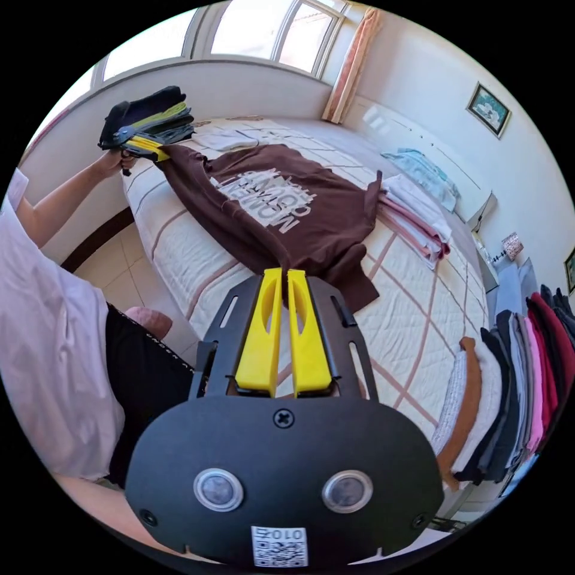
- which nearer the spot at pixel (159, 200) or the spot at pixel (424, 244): The spot at pixel (159, 200)
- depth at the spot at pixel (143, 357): 21 cm
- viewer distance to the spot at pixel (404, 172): 103 cm
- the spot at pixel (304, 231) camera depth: 33 cm
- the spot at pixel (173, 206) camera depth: 30 cm
